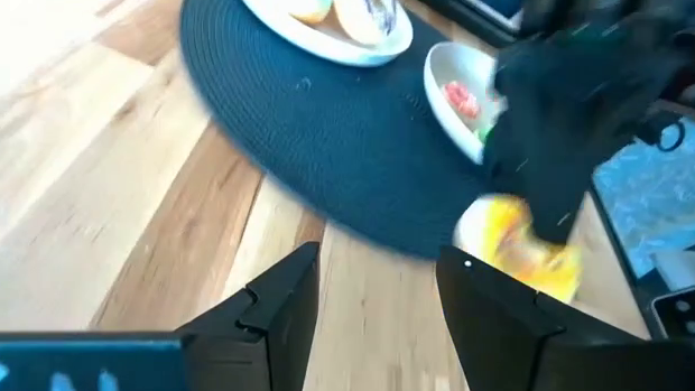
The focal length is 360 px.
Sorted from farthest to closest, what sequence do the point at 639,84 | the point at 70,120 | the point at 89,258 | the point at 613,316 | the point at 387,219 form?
the point at 613,316 > the point at 387,219 > the point at 70,120 > the point at 89,258 > the point at 639,84

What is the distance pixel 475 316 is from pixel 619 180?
270.2 cm

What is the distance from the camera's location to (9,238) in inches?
5.83

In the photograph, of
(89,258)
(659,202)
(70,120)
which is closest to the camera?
(89,258)

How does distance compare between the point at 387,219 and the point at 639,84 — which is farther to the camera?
the point at 387,219

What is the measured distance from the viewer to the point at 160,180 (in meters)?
0.19

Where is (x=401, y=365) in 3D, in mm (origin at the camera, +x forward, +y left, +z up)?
(195, -30, -92)

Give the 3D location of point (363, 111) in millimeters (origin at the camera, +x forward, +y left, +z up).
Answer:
(306, -14, 70)

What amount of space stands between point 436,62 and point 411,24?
0.408ft

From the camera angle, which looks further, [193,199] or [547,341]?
[193,199]

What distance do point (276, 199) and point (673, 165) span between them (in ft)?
8.31

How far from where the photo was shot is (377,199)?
0.832ft

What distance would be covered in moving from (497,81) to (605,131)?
4.4cm

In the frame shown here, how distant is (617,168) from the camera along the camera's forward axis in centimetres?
224.0

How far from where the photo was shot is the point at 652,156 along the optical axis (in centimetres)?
205.9

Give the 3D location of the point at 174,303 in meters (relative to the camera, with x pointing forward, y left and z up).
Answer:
(0.162, 0.077, -0.048)

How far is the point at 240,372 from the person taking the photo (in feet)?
0.15

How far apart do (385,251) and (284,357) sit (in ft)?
0.57

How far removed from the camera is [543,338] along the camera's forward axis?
0.194 ft

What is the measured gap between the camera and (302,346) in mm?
81

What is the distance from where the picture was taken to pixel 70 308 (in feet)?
0.47

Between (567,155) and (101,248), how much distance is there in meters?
0.20

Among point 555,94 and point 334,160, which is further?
point 334,160
